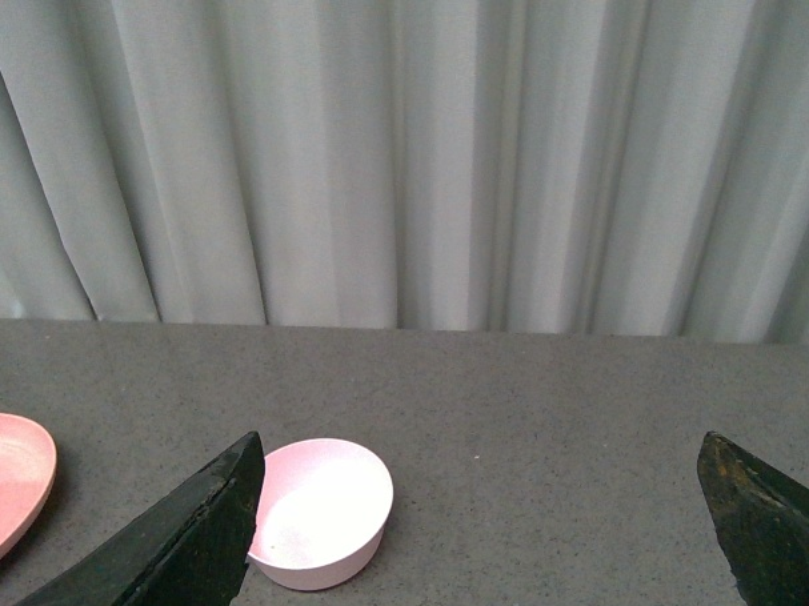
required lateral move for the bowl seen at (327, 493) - left
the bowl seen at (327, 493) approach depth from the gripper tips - 252 mm
